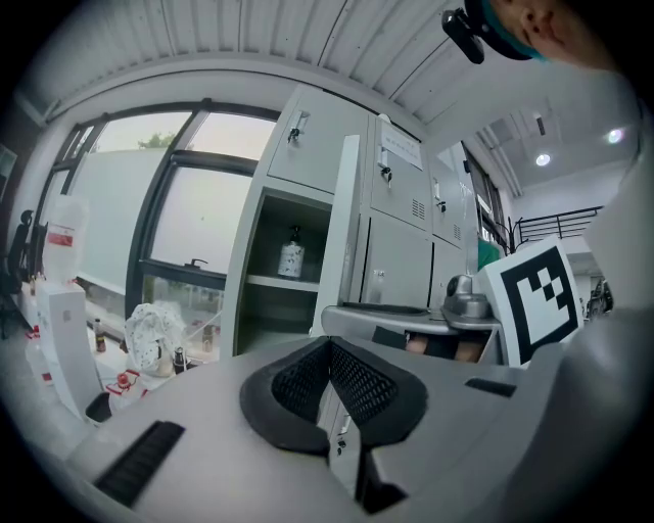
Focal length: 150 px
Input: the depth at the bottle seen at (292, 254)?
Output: The bottle seen at (292, 254) sits about 44.9 cm away.
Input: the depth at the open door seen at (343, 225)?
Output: The open door seen at (343, 225) sits about 15.6 cm away.
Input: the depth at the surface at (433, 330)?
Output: The surface at (433, 330) sits about 7.7 cm away.
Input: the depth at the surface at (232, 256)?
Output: The surface at (232, 256) sits about 30.0 cm away.
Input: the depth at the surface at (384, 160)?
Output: The surface at (384, 160) sits about 46.3 cm away.
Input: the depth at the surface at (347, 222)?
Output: The surface at (347, 222) sits about 15.5 cm away.
